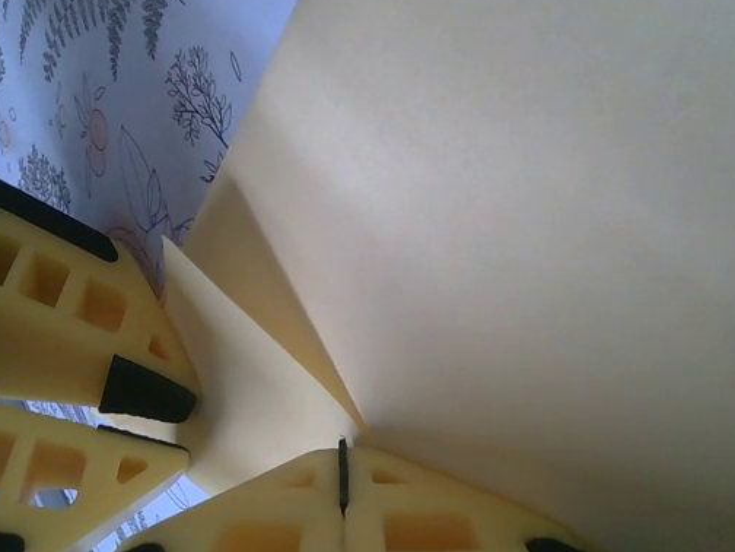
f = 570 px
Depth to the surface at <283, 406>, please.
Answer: 4.2 inches
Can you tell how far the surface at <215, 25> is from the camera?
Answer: 4.0 inches
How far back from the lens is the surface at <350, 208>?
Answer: 3.4 inches
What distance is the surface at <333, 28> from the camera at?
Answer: 3.3 inches
